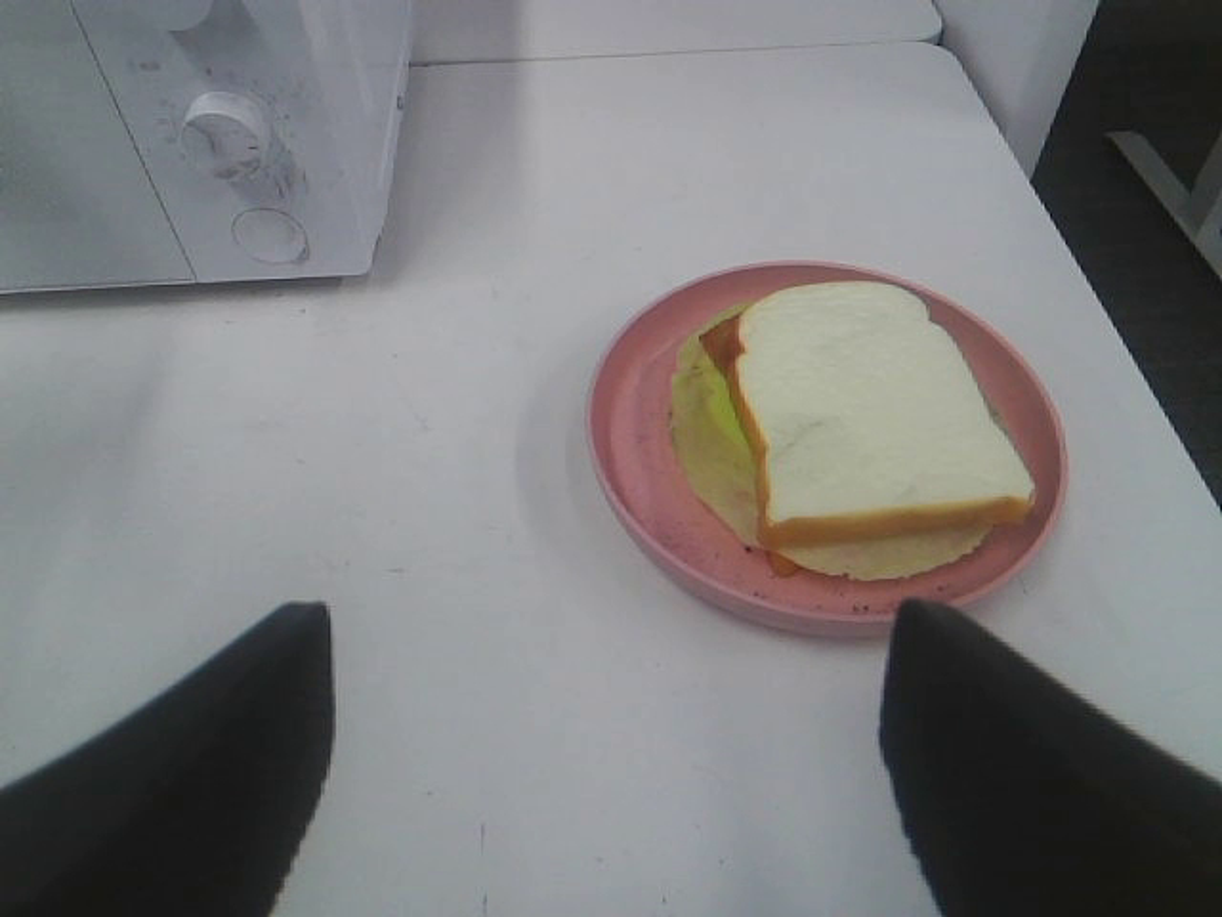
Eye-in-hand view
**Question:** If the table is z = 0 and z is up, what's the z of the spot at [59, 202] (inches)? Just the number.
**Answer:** 2.9

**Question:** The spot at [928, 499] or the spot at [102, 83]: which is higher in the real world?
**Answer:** spot at [102, 83]

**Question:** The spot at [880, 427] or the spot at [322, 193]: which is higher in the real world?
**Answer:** spot at [322, 193]

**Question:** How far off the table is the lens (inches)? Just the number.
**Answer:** 14.3

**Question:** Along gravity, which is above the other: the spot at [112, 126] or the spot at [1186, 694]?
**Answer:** spot at [112, 126]

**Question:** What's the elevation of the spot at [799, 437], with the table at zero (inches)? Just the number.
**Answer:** 2.0

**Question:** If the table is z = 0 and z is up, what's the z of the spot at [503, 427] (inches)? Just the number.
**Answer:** 0.0

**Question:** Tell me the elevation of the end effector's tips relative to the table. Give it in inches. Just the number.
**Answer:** 9.8

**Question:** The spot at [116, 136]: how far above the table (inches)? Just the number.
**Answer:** 4.3

